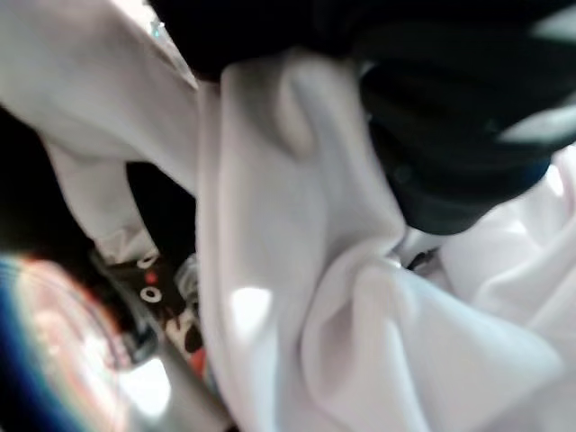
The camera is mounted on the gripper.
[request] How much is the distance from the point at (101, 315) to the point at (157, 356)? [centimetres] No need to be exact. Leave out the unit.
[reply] 3
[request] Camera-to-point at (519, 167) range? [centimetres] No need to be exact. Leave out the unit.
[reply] 7
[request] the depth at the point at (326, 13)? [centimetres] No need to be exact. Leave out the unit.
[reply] 6
